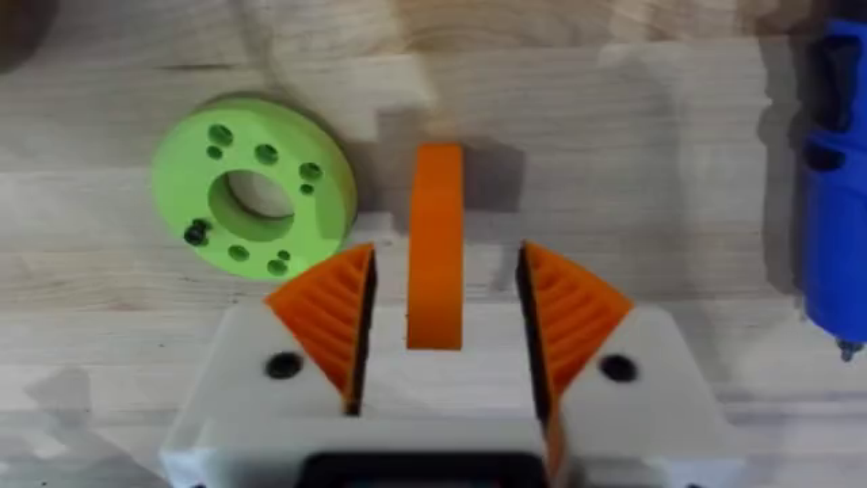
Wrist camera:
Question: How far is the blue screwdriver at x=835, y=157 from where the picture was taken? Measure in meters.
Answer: 0.187 meters

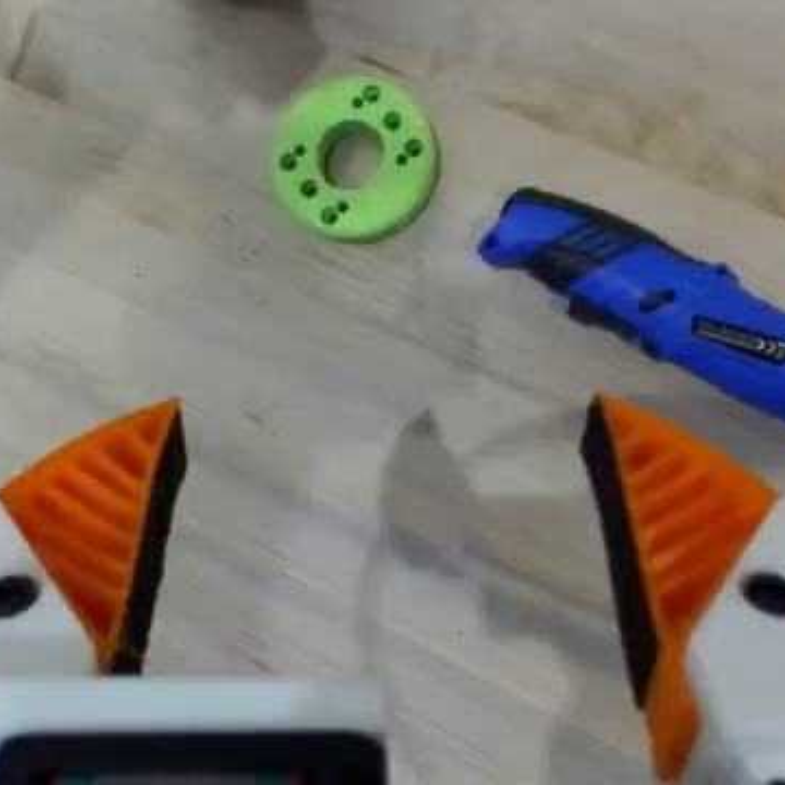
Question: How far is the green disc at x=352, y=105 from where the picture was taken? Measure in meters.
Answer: 0.428 meters

